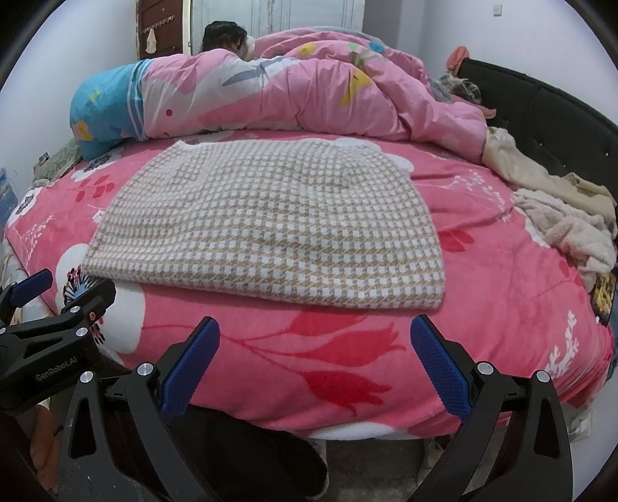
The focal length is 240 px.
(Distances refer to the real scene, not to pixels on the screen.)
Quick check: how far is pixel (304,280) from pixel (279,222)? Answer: 68 mm.
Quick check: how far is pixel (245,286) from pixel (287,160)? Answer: 183 mm.
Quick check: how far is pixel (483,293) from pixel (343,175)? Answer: 234 mm.
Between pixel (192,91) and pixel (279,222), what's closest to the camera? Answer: Pixel (279,222).
